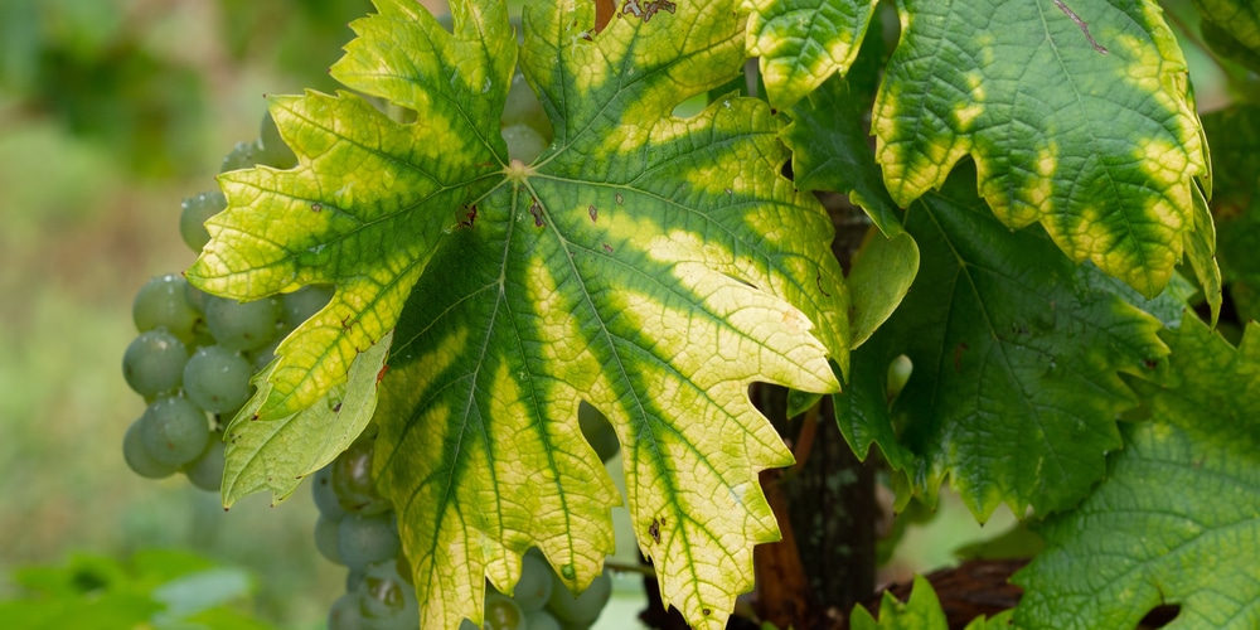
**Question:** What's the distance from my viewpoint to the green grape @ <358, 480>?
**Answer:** 0.399m

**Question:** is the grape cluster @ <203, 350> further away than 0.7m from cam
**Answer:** no

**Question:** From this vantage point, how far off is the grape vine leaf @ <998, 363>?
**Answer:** 0.385m

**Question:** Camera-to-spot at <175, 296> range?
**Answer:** 0.414m

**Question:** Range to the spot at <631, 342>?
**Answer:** 0.355m

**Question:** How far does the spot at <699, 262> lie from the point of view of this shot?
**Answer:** 0.355m

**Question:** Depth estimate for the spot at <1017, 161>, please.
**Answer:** 0.339m

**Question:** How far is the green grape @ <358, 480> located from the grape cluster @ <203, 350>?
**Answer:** 0.048m

